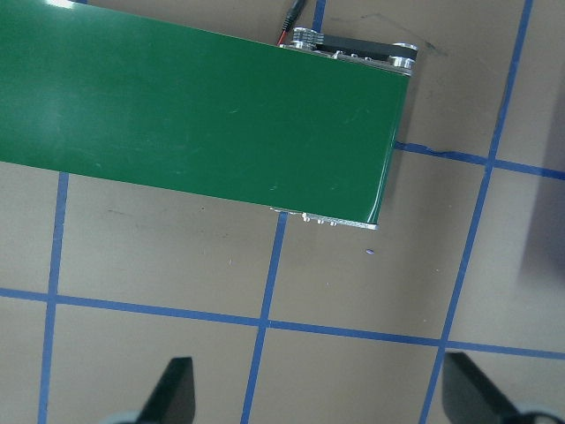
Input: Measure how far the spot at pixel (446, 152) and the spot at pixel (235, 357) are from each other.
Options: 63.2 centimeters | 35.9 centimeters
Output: 35.9 centimeters
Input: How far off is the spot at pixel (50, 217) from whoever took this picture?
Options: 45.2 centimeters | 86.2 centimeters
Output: 45.2 centimeters
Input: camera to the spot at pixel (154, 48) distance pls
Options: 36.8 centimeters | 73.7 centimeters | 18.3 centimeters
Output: 36.8 centimeters
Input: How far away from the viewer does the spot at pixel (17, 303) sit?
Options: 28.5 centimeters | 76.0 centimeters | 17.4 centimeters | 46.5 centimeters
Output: 46.5 centimeters
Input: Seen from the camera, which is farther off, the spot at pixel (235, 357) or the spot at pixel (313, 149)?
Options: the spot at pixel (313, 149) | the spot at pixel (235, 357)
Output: the spot at pixel (235, 357)
